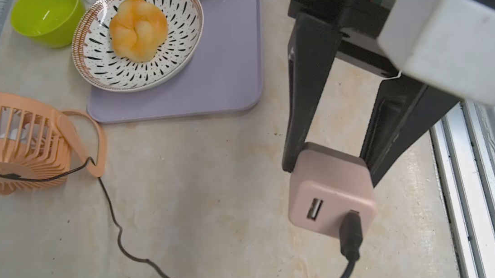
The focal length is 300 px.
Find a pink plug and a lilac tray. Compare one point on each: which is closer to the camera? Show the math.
Pink plug: pixel (330, 179), depth: about 14.6 cm
Lilac tray: pixel (219, 83), depth: about 44.7 cm
Compare the depths: 14.6 < 44.7
Closer to the camera: pink plug
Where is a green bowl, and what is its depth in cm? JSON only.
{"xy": [50, 8], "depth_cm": 51.4}
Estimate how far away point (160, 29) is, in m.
0.46
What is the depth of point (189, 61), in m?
0.47
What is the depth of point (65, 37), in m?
0.48
